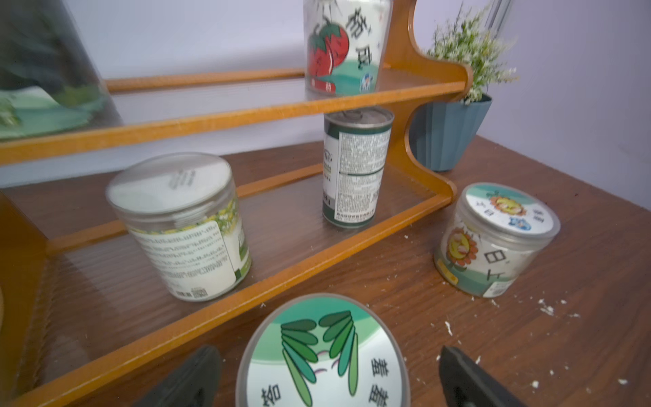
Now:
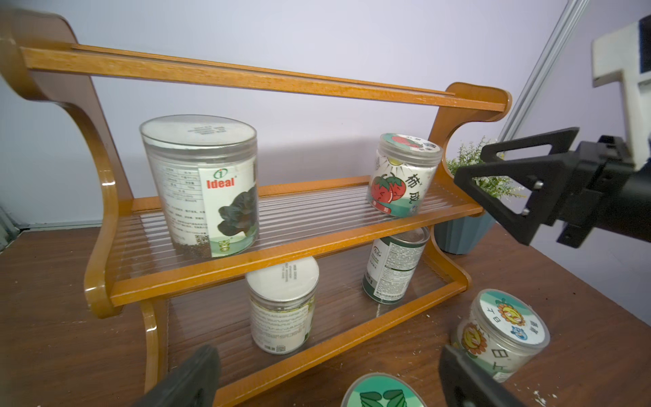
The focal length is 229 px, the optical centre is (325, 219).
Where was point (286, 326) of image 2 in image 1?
[189, 256]
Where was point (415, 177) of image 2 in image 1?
[359, 16]
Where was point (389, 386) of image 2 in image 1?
[332, 309]
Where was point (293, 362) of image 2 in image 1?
[219, 307]
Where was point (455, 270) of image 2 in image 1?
[435, 180]
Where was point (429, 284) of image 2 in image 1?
[406, 202]
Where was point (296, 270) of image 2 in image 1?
[194, 176]
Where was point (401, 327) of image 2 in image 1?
[373, 251]
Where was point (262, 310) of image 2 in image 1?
[141, 236]
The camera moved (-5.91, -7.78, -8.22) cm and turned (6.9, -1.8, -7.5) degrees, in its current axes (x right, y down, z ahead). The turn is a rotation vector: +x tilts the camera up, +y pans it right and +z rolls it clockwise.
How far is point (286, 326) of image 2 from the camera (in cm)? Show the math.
Same point in image 1: (189, 256)
Lens distortion: small, but non-square pixels can throw off triangulation
Estimated depth ≈ 25.8 cm
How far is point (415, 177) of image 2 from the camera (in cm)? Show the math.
Same point in image 1: (359, 16)
Lens distortion: small, but non-square pixels can throw off triangulation
Estimated depth ≈ 28.4 cm
